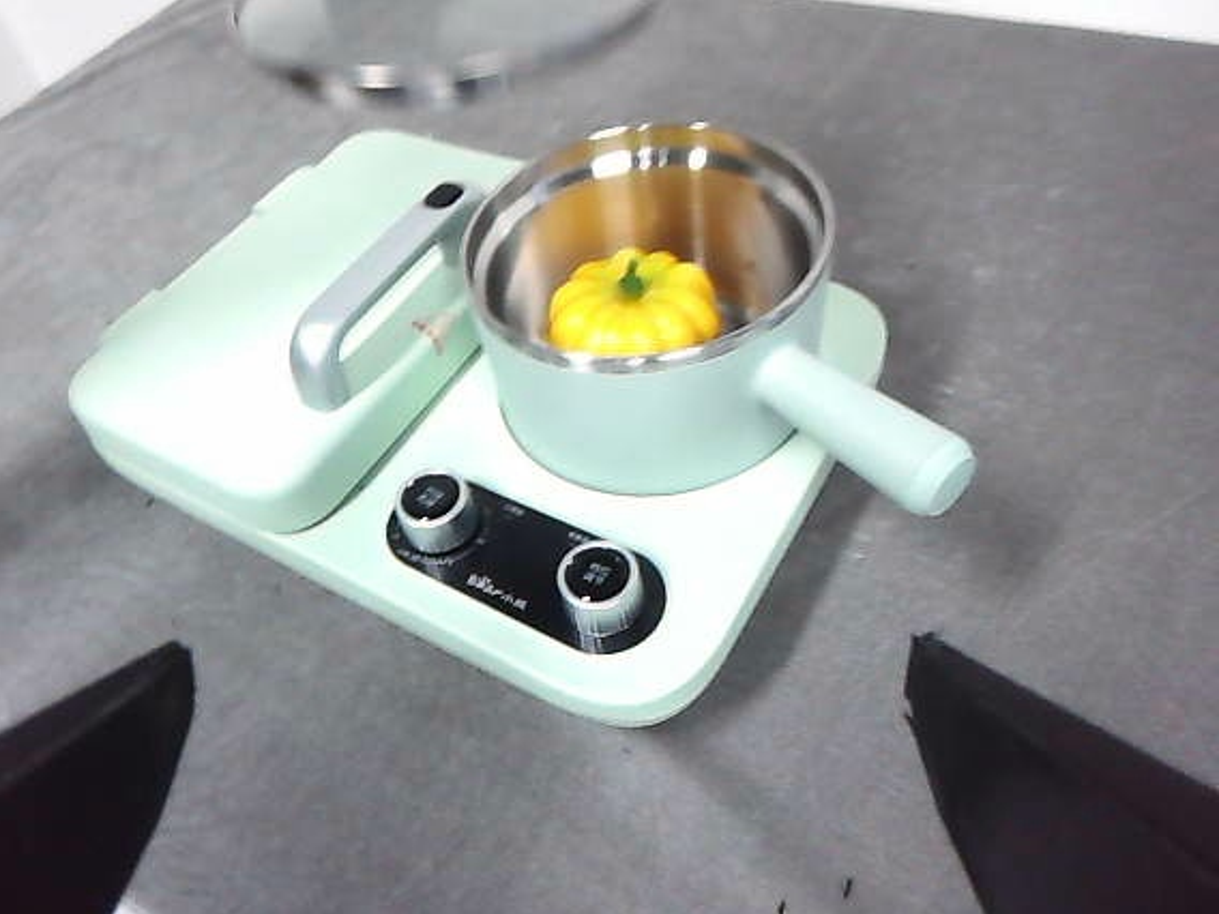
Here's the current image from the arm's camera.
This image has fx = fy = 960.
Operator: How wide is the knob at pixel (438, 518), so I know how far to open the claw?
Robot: 1.3 in
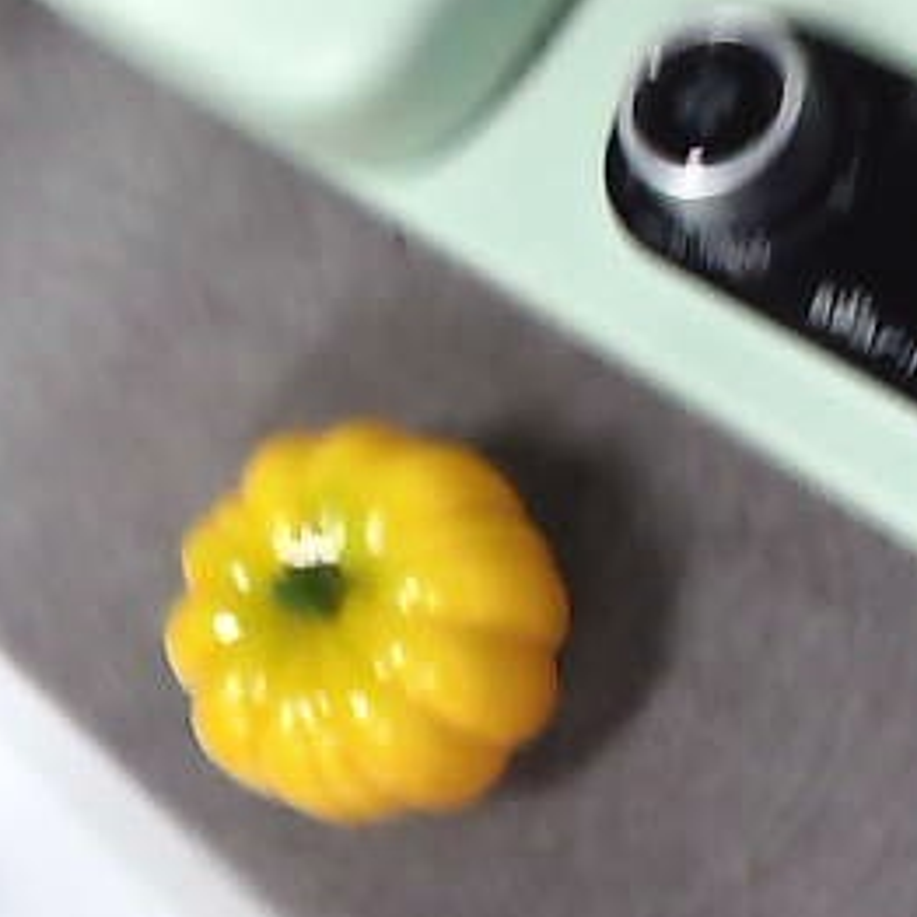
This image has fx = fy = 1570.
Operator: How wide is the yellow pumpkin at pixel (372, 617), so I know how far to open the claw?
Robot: 3.0 in
